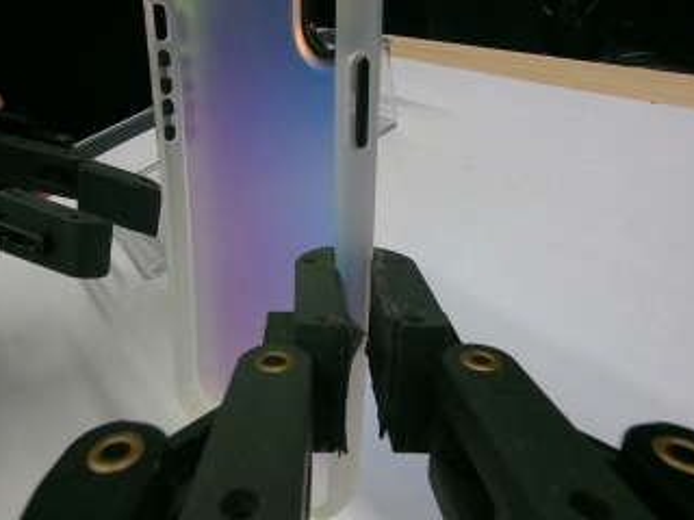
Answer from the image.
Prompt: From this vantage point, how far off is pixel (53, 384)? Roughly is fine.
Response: 26 centimeters.

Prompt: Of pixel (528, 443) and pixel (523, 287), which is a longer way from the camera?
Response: Pixel (523, 287).

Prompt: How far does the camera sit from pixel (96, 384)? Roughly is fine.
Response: 26 centimeters.

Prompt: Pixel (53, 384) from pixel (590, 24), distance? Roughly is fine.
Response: 201 centimeters.

